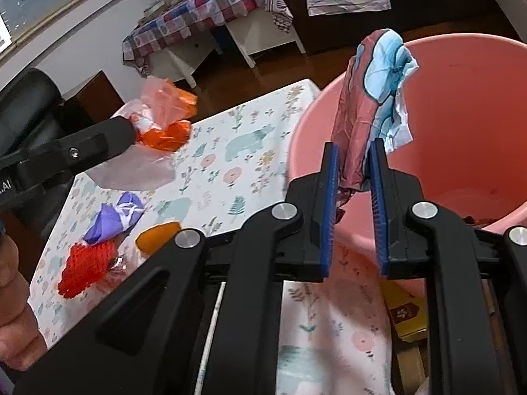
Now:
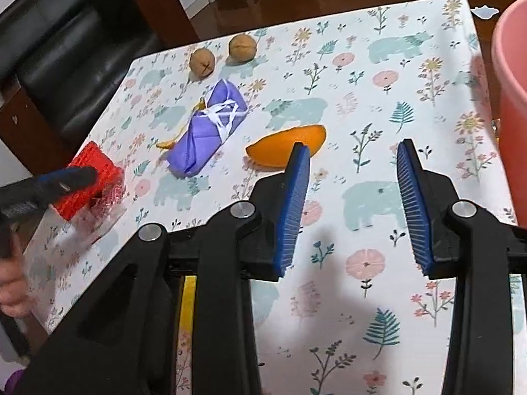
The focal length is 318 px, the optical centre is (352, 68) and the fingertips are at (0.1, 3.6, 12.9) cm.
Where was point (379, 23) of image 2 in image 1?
[237, 122]
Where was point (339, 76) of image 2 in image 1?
[203, 176]
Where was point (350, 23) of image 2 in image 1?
[216, 126]
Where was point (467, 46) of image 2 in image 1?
[291, 135]
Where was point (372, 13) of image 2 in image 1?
[231, 113]
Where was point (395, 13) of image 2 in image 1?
[249, 110]
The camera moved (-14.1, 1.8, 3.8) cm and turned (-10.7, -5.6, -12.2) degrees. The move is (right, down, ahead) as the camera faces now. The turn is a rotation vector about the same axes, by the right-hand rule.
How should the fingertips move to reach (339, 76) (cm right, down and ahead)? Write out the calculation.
Same point in image 1: (203, 176)
Lens distortion: too large to triangulate
Depth by eye ~ 31.0 cm
Right of the camera = (x - centre x) * depth / focal length = (339 - 352) * 31.0 / 318 = -1.3 cm
Down from the camera = (y - centre y) * depth / focal length = (76 - 68) * 31.0 / 318 = 0.8 cm
From the fingertips = (right, down, depth) - fingertips = (-1.3, 0.8, 31.0) - (0.1, 3.6, 12.9) = (-1.4, -2.8, 18.1) cm
Is that point where the fingertips would close? no
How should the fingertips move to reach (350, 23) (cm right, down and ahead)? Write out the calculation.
Same point in image 1: (216, 126)
Lens distortion: too large to triangulate
Depth by eye ~ 36.5 cm
Right of the camera = (x - centre x) * depth / focal length = (350 - 352) * 36.5 / 318 = -0.2 cm
Down from the camera = (y - centre y) * depth / focal length = (23 - 68) * 36.5 / 318 = -5.2 cm
From the fingertips = (right, down, depth) - fingertips = (-0.2, -5.2, 36.5) - (0.1, 3.6, 12.9) = (-0.3, -8.8, 23.6) cm
Is that point where the fingertips would close? no
